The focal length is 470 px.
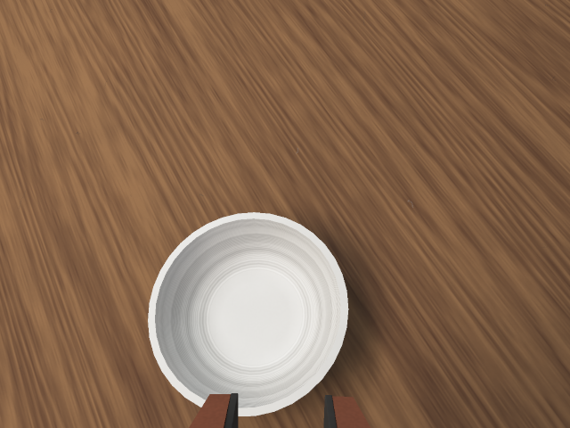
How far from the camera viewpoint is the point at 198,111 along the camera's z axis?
0.871 feet

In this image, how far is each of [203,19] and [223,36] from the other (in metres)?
0.021

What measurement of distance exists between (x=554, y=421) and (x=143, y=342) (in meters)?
0.177

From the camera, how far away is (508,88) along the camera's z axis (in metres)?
0.246

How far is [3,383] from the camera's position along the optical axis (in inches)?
8.60

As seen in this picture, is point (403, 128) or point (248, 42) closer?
point (403, 128)

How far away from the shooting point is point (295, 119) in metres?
0.255

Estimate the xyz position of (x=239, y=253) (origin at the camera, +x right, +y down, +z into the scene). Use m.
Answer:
(-0.022, 0.019, 0.220)

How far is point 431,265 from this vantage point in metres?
0.215

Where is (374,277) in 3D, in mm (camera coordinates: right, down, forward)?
(41, 29, 216)

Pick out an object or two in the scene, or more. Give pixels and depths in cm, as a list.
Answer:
- bowl (248, 312): 21.3 cm

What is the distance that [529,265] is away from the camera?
210mm

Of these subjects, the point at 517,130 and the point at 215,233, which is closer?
the point at 215,233

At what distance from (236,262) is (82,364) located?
8.5cm

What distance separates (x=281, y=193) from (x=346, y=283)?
0.057 meters

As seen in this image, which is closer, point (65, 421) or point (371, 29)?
point (65, 421)

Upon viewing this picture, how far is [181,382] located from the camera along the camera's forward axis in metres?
0.185

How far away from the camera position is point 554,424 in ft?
0.606
